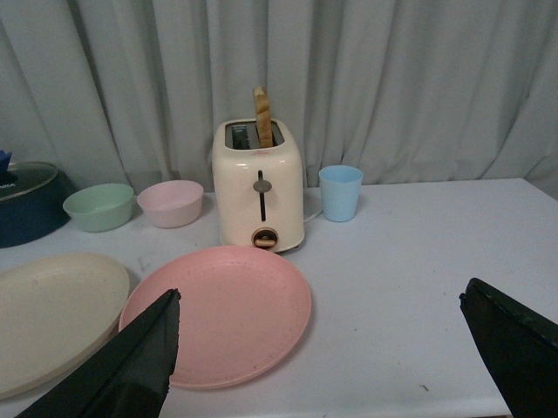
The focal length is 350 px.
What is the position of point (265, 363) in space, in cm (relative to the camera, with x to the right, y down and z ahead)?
(-1.5, 16.1, 36.9)

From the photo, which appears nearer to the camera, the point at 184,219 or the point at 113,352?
the point at 113,352

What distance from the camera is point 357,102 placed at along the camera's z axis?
0.648 m

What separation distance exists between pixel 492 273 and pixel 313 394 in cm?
33.2

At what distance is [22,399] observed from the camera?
14.08 inches

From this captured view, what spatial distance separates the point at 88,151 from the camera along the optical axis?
0.669 m

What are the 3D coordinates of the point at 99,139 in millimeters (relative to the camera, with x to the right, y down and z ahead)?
(-343, -141, 660)

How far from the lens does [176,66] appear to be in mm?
587

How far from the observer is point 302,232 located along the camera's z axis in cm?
55.3

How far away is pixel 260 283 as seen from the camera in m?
0.493

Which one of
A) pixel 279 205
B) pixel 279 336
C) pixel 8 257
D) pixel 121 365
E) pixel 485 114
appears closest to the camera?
pixel 121 365

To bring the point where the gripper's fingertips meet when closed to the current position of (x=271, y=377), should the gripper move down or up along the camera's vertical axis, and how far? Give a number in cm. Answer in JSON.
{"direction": "down", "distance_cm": 15.3}

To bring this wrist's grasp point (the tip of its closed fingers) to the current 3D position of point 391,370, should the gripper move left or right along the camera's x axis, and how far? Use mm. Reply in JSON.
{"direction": "right", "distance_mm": 114}

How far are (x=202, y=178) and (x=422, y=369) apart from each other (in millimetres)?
527

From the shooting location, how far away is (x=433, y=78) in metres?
0.631

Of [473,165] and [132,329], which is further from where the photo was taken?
[473,165]

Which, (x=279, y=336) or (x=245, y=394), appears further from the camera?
(x=279, y=336)

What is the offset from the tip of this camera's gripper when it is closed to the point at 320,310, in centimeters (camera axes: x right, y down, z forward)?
(4.5, 10.4, 35.2)

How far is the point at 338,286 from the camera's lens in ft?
1.608

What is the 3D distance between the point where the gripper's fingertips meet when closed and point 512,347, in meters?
0.052

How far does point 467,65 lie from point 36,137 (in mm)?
815

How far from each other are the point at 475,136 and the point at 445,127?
7.3 cm

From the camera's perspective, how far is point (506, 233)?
0.593 m

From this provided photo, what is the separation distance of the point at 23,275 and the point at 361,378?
1.641ft

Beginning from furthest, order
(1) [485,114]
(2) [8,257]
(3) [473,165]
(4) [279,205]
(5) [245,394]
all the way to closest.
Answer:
(3) [473,165], (1) [485,114], (2) [8,257], (4) [279,205], (5) [245,394]

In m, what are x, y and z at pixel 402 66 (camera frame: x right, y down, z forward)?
(0.222, -0.265, 0.623)

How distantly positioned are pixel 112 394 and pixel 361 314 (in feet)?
1.352
